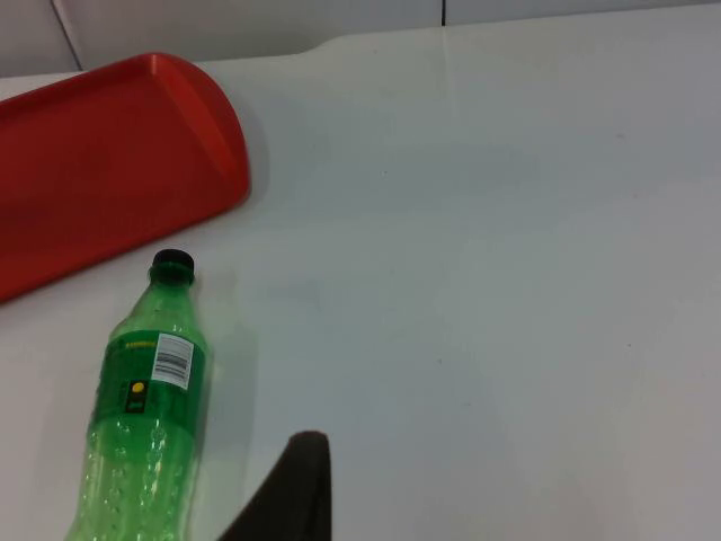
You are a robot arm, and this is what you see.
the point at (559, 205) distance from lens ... 21.6 in
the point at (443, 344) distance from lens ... 18.6 in
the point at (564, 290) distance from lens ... 19.4 in
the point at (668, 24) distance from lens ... 27.5 in
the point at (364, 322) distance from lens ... 19.2 in
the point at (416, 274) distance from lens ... 20.2 in
